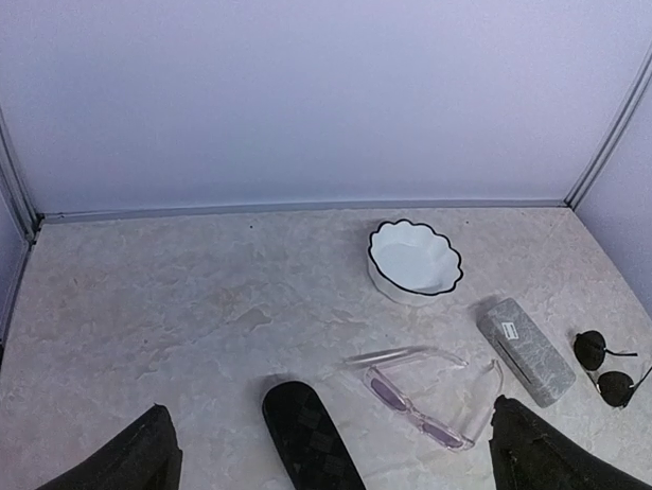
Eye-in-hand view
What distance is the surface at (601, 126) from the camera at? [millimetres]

673 mm

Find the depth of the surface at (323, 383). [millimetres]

404 mm

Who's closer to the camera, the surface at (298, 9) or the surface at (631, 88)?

The surface at (298, 9)

